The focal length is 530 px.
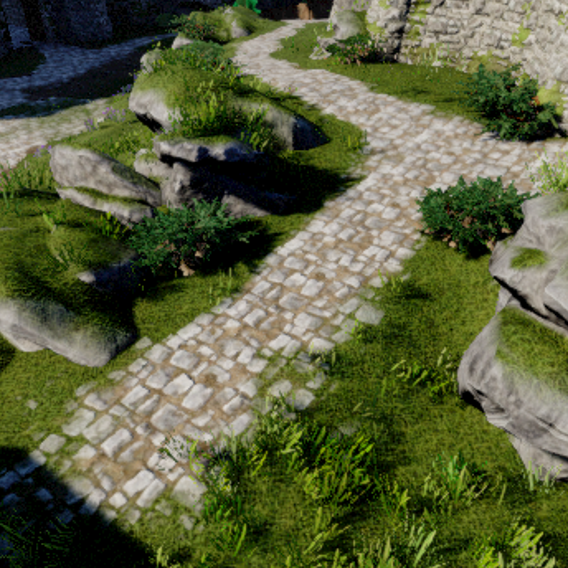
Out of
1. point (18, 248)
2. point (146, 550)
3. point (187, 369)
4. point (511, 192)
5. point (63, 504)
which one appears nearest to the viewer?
point (146, 550)

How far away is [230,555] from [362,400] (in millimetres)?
2655

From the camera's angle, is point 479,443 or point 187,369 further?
point 187,369

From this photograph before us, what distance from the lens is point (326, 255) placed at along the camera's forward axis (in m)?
9.37

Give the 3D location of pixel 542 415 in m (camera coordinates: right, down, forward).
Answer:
(2.63, 1.35, 5.35)

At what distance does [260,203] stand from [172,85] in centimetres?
438

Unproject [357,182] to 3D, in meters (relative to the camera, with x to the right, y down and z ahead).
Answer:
(1.55, -2.11, 11.43)

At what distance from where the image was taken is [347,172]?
11.8 meters

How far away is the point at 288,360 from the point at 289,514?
2.24 meters

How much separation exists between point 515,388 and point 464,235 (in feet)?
12.5

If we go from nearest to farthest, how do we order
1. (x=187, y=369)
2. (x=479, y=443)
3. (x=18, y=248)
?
1. (x=479, y=443)
2. (x=187, y=369)
3. (x=18, y=248)

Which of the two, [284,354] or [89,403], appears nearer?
[89,403]

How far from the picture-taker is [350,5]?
21.5 m

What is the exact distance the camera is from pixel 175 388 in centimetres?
702

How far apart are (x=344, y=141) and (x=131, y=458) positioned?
29.6 feet

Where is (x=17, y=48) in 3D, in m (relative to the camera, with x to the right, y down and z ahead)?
(-16.77, -14.63, 33.97)

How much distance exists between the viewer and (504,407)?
5.58 meters

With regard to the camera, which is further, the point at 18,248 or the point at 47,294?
the point at 18,248

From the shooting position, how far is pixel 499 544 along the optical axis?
5519 mm

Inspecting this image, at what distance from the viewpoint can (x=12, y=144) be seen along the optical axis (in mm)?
19734

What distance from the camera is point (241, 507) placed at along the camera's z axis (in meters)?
5.69

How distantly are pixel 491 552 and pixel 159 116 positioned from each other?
10.9 meters

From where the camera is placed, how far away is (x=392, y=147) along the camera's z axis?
1273 centimetres
